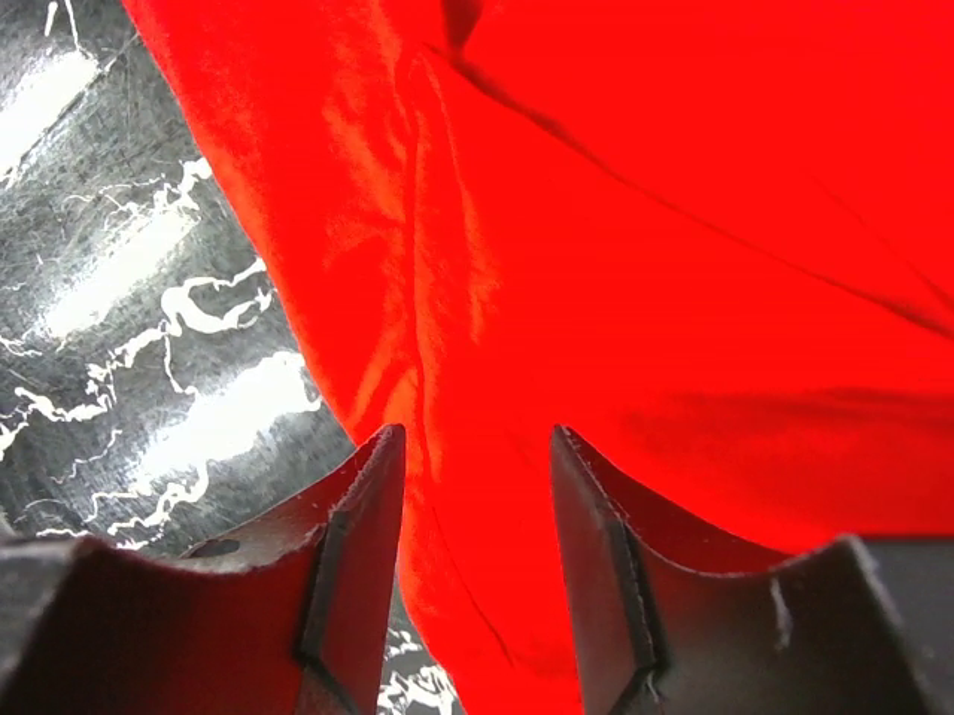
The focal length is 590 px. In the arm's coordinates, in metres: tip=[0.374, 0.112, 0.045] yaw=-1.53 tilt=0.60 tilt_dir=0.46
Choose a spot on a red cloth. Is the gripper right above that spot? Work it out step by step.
Red cloth: pixel (650, 224)
Where the gripper would land: (493, 411)
Gap right in the image ≈ 0.039 m
Gap up in the image ≈ 0.052 m
Image right, in the arm's axes = (cos(yaw), sin(yaw)) = (cos(-1.53), sin(-1.53)) = (0.041, -0.999)
Image up, in the arm's axes = (-sin(yaw), cos(yaw)) = (0.999, 0.041)
Move = gap right × image right + gap up × image up = 0.039 × (0.041, -0.999) + 0.052 × (0.999, 0.041) = (0.054, -0.037) m
New position = tip + move = (0.374, 0.112) + (0.054, -0.037) = (0.428, 0.075) m
Length of the move = √(0.054² + (-0.037)²) = 0.065 m
Lined up (within 0.02 m)? 0.065 ≥ 0.02, so no
